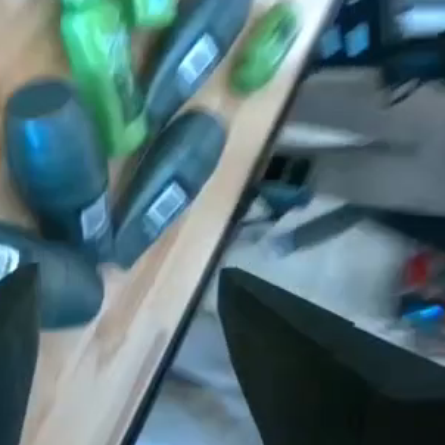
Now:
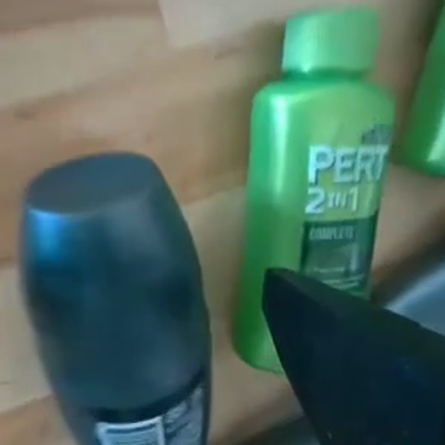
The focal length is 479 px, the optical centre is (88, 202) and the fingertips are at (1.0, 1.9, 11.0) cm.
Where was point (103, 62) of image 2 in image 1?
out of view
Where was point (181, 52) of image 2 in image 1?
[15, 12]
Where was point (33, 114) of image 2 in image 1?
out of view
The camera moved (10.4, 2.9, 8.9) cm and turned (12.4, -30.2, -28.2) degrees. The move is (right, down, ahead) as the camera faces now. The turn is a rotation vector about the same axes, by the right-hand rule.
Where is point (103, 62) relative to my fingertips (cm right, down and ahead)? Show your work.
In image 1: out of view, so can't triangulate
Estimated depth ≈ 16.0 cm
Right of the camera = (x − centre x) × depth ÷ focal length = (103 − 88) × 16.0 ÷ 479 = 0.5 cm
Down from the camera = (y − centre y) × depth ÷ focal length = (62 − 202) × 16.0 ÷ 479 = -4.7 cm
Offset = (right, down, depth) − fingertips = (0.5, -4.7, 16.0) − (1.0, 1.9, 11.0) = (-0.5, -6.6, 5.0) cm
Between the fingers? no
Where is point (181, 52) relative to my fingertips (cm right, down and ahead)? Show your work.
In image 1: (15, 12)
Lens distortion: small
Corrected for the turn = (15, 12) rotated by (-12.4, 30.2, 28.2) degrees = (345, 161)
Parallax in x = 345 − 181 = 164 px
Pixels from centre = 345 − 88 = 257 px
Depth = (focal length × move right − pixels from centre × move ahead) ÷ parallax = (479 × 10.4 − 257 × 8.9) ÷ 164 = (4981.6 − 2287.3) ÷ 164 = 2694.3 ÷ 164 = 16.4 cm
Right of the camera = (x − centre x) × depth ÷ focal length = (181 − 88) × 16.4 ÷ 479 = 3.2 cm
Down from the camera = (y − centre y) × depth ÷ focal length = (52 − 202) × 16.4 ÷ 479 = -5.1 cm
Offset = (right, down, depth) − fingertips = (3.2, -5.1, 16.4) − (1.0, 1.9, 11.0) = (2.2, -7.0, 5.4) cm
Between the fingers? no
